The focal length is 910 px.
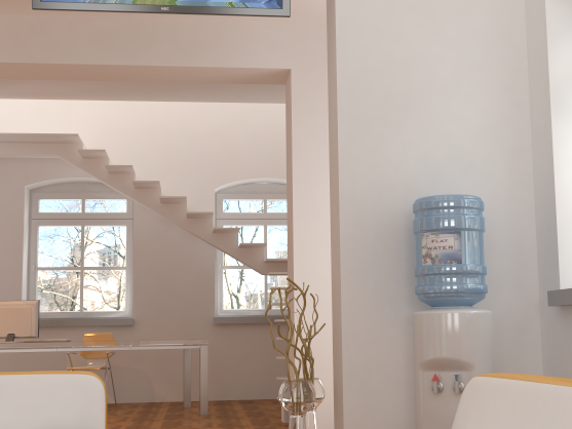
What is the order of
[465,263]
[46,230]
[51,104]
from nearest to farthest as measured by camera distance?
[465,263] → [51,104] → [46,230]

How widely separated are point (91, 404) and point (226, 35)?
4.54 m

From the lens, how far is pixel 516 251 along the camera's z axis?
506 centimetres

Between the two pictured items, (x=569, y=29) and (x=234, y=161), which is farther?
(x=234, y=161)

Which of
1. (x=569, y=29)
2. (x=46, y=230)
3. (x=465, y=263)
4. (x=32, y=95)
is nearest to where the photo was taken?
(x=465, y=263)

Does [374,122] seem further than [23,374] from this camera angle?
Yes

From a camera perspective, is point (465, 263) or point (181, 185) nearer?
point (465, 263)

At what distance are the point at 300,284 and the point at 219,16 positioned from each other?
2.30m

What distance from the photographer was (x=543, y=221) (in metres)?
4.97

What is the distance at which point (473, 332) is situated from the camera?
452 centimetres

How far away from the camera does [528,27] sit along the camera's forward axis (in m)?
5.20

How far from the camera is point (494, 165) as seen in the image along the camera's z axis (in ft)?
16.8

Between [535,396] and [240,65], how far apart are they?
18.0ft

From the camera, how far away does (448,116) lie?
513cm

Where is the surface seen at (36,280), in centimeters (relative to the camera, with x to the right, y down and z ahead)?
(-308, 82, 1138)

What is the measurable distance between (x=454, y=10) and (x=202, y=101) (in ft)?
17.6

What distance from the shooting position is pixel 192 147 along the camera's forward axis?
11.4 metres

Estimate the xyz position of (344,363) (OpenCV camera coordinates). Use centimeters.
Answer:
(32, 80, 489)

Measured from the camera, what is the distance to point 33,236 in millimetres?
11450

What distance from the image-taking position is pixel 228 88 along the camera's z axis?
9.73 m

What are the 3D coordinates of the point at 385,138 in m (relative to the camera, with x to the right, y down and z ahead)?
(0.56, -0.43, 5.08)

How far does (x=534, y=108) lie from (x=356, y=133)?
1026mm

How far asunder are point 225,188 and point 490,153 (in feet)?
22.6
